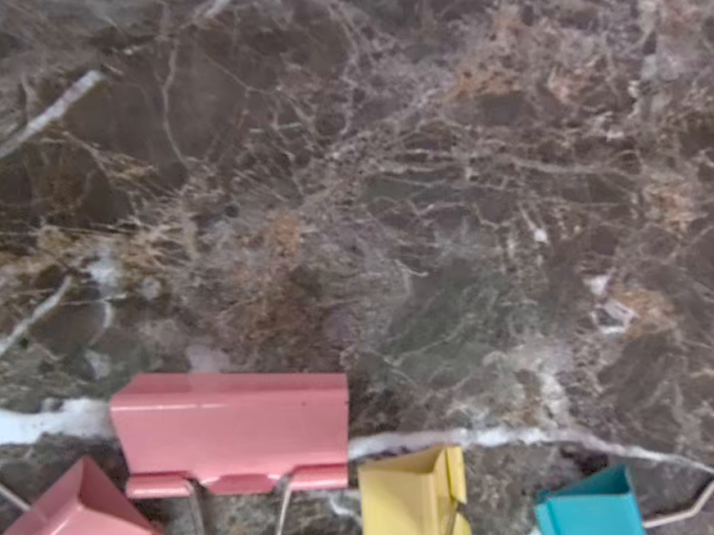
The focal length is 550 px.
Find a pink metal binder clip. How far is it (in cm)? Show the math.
Pixel: (232, 433)
Edge pixels: (118, 436), (347, 434)
Size in the image = √((347 − 118)² + (436 − 434)²) = 229 px
True size ≈ 5.1 cm
Depth = focal length × true size / size in the image = 550 × 5.1 / 229 = 12.2 cm
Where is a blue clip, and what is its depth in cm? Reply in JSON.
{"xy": [587, 515], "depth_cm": 13.8}
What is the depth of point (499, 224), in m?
0.152
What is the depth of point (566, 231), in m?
0.155
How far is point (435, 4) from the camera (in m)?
0.152
